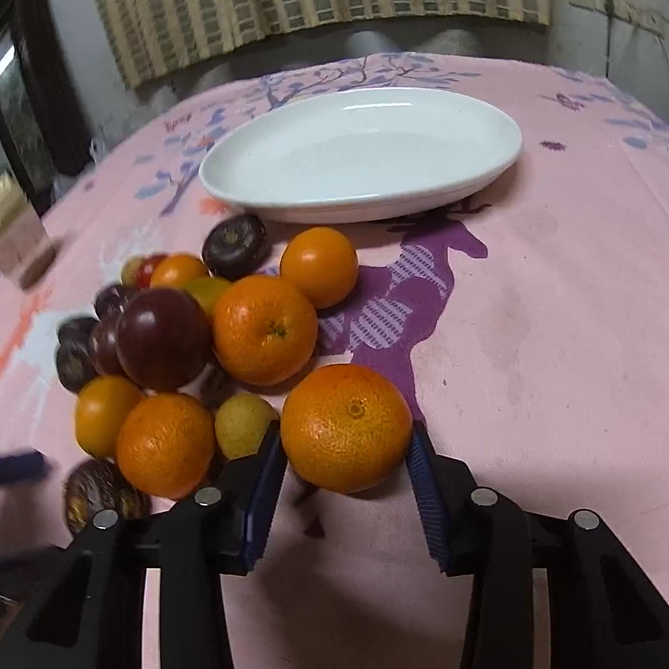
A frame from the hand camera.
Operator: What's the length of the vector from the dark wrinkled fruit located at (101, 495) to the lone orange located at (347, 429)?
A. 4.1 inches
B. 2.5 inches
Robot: A
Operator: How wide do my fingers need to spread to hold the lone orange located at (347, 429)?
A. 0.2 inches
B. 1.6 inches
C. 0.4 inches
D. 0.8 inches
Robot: B
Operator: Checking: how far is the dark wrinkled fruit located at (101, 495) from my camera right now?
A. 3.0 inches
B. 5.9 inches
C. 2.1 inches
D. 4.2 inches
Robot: D
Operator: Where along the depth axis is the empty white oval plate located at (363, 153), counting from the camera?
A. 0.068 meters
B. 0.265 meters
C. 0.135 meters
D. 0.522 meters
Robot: B
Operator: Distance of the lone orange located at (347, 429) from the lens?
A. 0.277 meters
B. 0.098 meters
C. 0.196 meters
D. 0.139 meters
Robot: B
